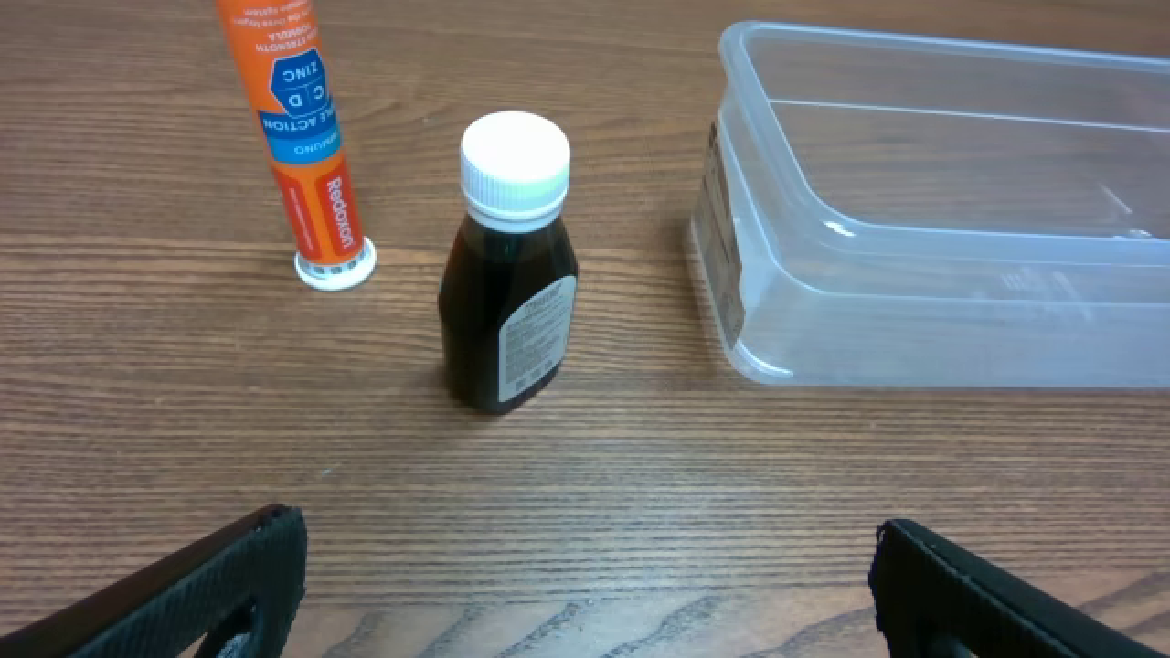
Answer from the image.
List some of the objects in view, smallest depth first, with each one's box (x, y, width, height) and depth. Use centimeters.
- orange tablet tube: [218, 0, 159, 291], 17.6 cm
- dark bottle with white cap: [439, 111, 139, 302], 18.0 cm
- clear plastic container: [693, 24, 477, 363], 33.8 cm

